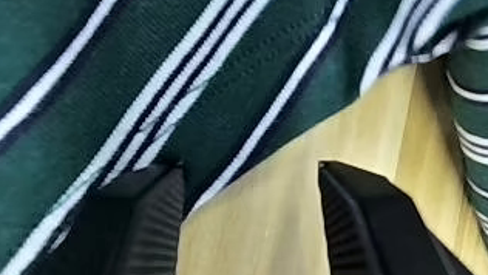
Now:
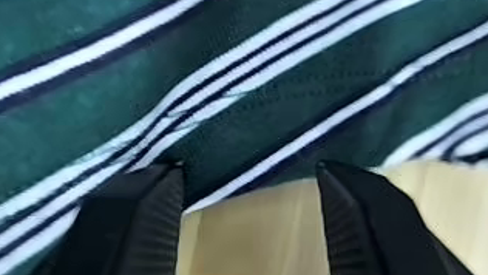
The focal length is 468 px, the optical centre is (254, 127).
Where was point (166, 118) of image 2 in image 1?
moved
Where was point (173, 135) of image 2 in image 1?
moved
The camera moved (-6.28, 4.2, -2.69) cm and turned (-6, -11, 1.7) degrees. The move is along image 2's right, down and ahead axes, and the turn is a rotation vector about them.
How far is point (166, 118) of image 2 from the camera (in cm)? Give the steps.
In image 1: it moved, so can't triangulate
Depth by eye ≈ 9.5 cm
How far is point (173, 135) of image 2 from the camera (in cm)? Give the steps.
In image 1: it moved, so can't triangulate
Depth by eye ≈ 9.9 cm
